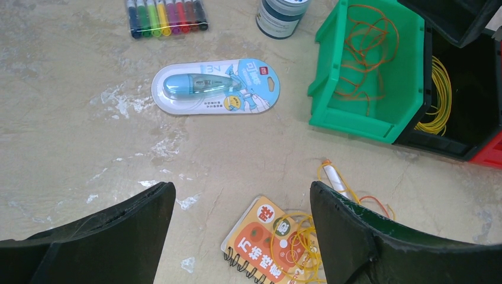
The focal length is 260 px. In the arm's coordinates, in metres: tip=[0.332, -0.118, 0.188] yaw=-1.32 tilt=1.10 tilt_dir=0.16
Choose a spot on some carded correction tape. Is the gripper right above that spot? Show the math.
Carded correction tape: pixel (216, 86)
Where the gripper would land: (221, 200)
Error right in the picture ≈ -0.014 m
Error up in the picture ≈ 0.140 m
Picture right, in the arm's axes = (cos(yaw), sin(yaw)) = (cos(-1.32), sin(-1.32)) = (0.248, -0.969)
Picture up, in the arm's axes = (-sin(yaw), cos(yaw)) = (0.969, 0.248)
Move = error right × picture right + error up × picture up = -0.014 × (0.248, -0.969) + 0.140 × (0.969, 0.248) = (0.132, 0.048) m
Target = tip + move = (0.332, -0.118) + (0.132, 0.048) = (0.464, -0.070) m
Distance to move = √(0.132² + 0.048²) = 0.140 m
Lined up (within 0.02 m)? 0.140 ≥ 0.02, so no
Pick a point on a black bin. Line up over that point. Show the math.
Black bin: pixel (441, 143)
Where the gripper would land: (221, 200)
Error right in the picture ≈ 0.290 m
Error up in the picture ≈ 0.076 m
Picture right, in the arm's axes = (cos(yaw), sin(yaw)) = (cos(-1.32), sin(-1.32)) = (0.248, -0.969)
Picture up, in the arm's axes = (-sin(yaw), cos(yaw)) = (0.969, 0.248)
Move = error right × picture right + error up × picture up = 0.290 × (0.248, -0.969) + 0.076 × (0.969, 0.248) = (0.146, -0.262) m
Target = tip + move = (0.332, -0.118) + (0.146, -0.262) = (0.478, -0.380) m
Distance to move = √(0.146² + (-0.262)²) = 0.300 m
Already lined up (within 0.02 m)? 0.300 ≥ 0.02, so no
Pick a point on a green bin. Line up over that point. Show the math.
Green bin: pixel (349, 118)
Where the gripper would land: (221, 200)
Error right in the picture ≈ 0.153 m
Error up in the picture ≈ 0.100 m
Picture right, in the arm's axes = (cos(yaw), sin(yaw)) = (cos(-1.32), sin(-1.32)) = (0.248, -0.969)
Picture up, in the arm's axes = (-sin(yaw), cos(yaw)) = (0.969, 0.248)
Move = error right × picture right + error up × picture up = 0.153 × (0.248, -0.969) + 0.100 × (0.969, 0.248) = (0.135, -0.123) m
Target = tip + move = (0.332, -0.118) + (0.135, -0.123) = (0.467, -0.241) m
Distance to move = √(0.135² + (-0.123)²) = 0.183 m
Already lined up (within 0.02 m)? 0.183 ≥ 0.02, so no
